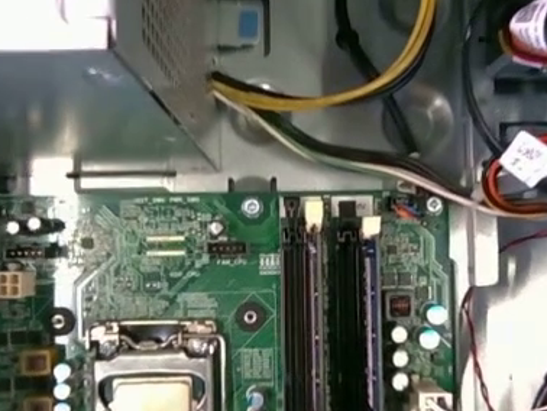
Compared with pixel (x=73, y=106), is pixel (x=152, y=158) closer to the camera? No.
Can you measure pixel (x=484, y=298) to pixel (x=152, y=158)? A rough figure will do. Approximately 6 inches.
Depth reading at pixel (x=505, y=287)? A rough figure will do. Approximately 9 inches.
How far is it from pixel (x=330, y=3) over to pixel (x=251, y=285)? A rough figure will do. Approximately 5 inches.
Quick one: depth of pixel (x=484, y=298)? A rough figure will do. Approximately 9 inches.
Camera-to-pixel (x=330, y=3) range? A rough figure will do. Approximately 10 inches.
